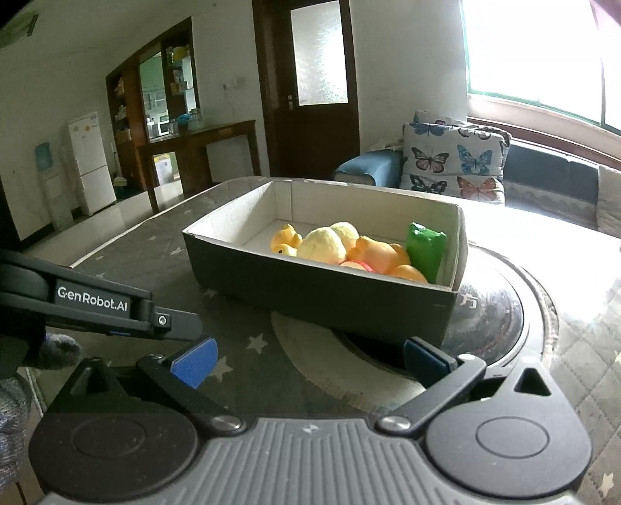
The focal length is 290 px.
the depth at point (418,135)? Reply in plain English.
The depth at point (418,135) is 1.44 m.

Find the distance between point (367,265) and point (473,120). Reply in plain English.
The vector from point (367,265) to point (473,120) has a length of 2.25 m.

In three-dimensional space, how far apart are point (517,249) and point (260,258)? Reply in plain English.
In the real scene, point (517,249) and point (260,258) are separated by 0.37 m, point to point.

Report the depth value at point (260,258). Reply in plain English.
The camera sees point (260,258) at a depth of 0.25 m.

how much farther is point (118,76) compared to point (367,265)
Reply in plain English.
How much farther point (118,76) is than point (367,265) from the camera: 2.63 m.

